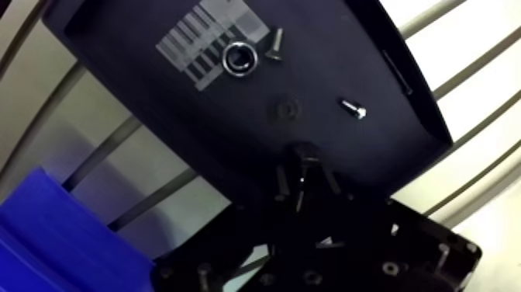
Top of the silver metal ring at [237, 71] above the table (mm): 18
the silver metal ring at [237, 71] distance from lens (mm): 147
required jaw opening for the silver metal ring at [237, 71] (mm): 18
